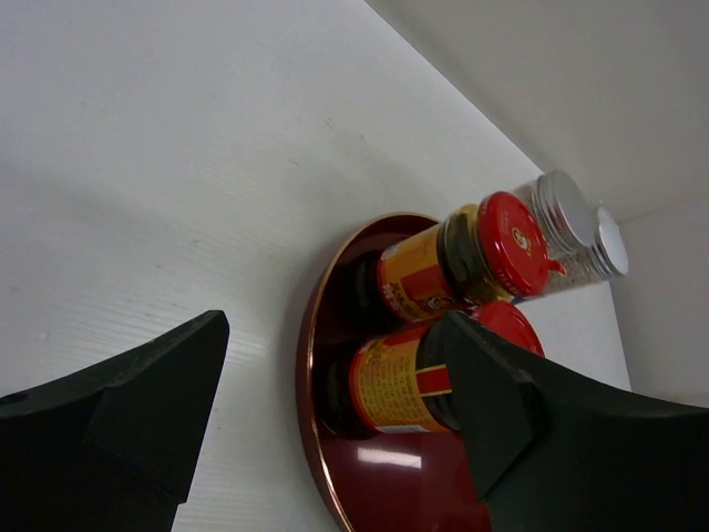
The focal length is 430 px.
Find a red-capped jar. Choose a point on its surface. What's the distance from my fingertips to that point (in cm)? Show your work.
Where the fingertips would meet: at (332, 320), depth: about 14.9 cm
Red-capped jar: at (481, 257), depth: about 23.9 cm
Forward = object depth - fingertip depth = 23.9 - 14.9 = 9.0 cm
Right of the fingertips: about 8.0 cm
Down from the fingertips: about -2.5 cm
Distance = sqrt(forward^2 + right^2 + down^2) = sqrt(9.0^2 + 8.0^2 + (-2.5)^2) = 12.3 cm
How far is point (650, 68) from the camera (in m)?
0.566
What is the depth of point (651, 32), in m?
0.524
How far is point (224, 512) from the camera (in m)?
0.233
